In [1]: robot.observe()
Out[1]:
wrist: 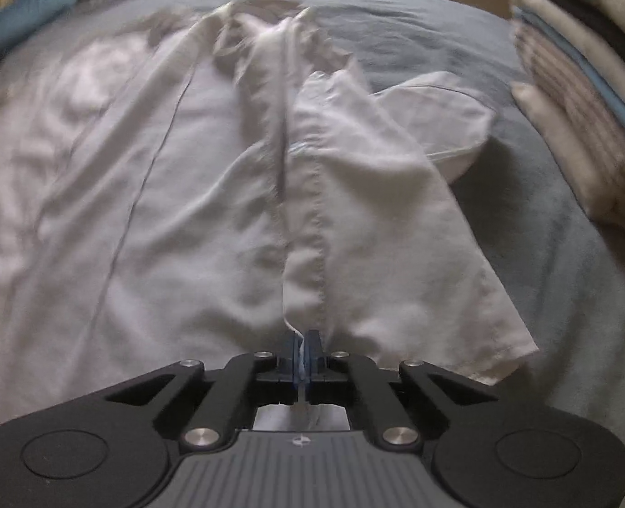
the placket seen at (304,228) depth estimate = 20.1 cm
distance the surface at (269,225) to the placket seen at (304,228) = 2.3 cm
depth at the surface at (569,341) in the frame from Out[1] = 16.4 cm
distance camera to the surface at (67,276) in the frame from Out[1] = 18.5 cm
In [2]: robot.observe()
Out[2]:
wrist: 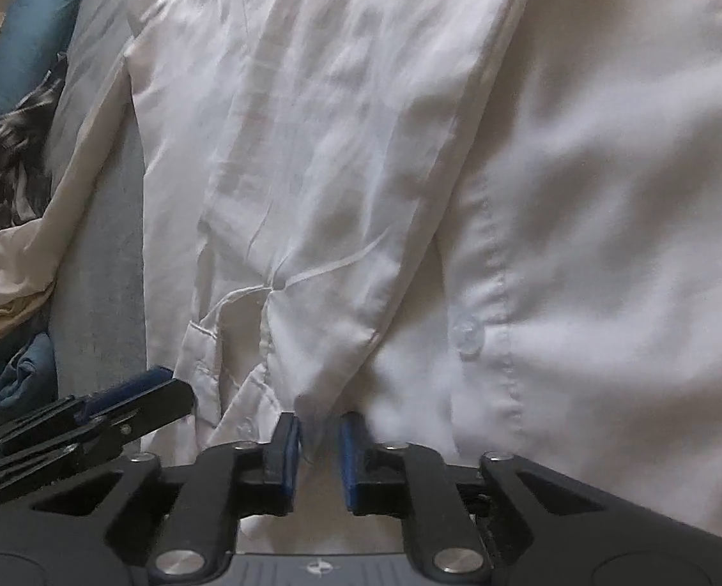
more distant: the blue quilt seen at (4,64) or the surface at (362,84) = the blue quilt seen at (4,64)
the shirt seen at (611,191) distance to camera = 11.1 cm
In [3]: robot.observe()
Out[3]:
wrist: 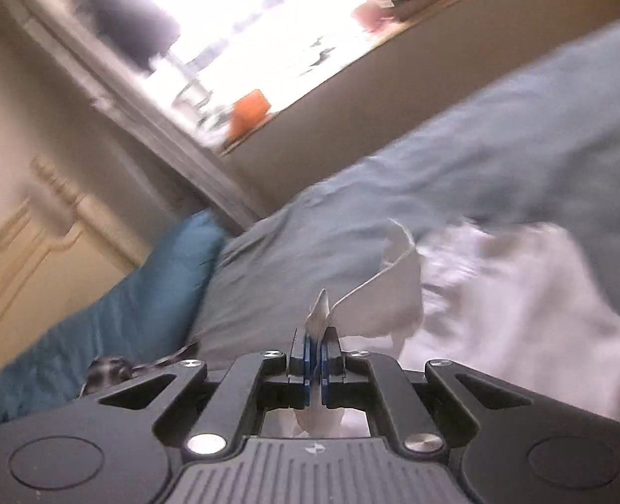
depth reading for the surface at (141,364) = 78.3 cm
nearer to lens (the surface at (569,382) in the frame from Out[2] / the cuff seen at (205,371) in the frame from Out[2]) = the surface at (569,382) in the frame from Out[2]
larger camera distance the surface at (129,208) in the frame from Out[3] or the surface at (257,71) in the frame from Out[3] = the surface at (257,71) in the frame from Out[3]
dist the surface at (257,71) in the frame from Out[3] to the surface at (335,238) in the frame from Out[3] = 175.6 cm
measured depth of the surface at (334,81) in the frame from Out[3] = 143.0 cm
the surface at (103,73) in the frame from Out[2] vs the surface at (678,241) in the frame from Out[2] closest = the surface at (678,241) in the frame from Out[2]
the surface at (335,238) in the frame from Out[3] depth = 76.4 cm
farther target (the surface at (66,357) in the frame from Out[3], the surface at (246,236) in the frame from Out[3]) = the surface at (246,236) in the frame from Out[3]
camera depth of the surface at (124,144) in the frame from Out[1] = 25.3 cm
